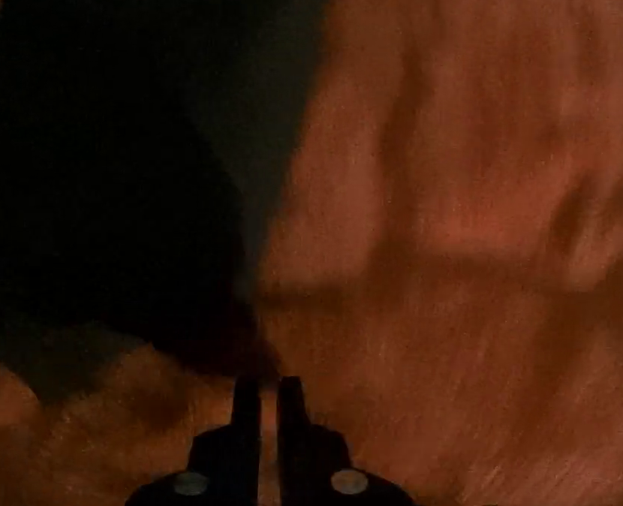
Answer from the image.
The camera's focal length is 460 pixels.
Is pixel <622, 94> or is pixel <507, 450> the farther one from the camera?
A) pixel <507, 450>
B) pixel <622, 94>
B)
What is the true 3D distance from pixel <532, 302> to pixel <591, 79>?
A) 2.0cm
B) 0.9cm
C) 9.1cm
D) 4.3cm
C)
Quick sanity check: pixel <591, 79> more than 6cm out from the camera?
A) Yes
B) No
A)
How far apart, point to point, are pixel <437, 279> and pixel <622, 94>?
A) 6.4cm
B) 10.5cm
B)
Estimate the distance between the camera and pixel <532, 302>.
A) 5.9cm
B) 2.7cm
C) 12.7cm
D) 27.5cm
C)
How far is pixel <411, 410> from me, looking through this camera?
A) 20.7cm
B) 12.7cm
C) 55.1cm
D) 33.8cm
B)
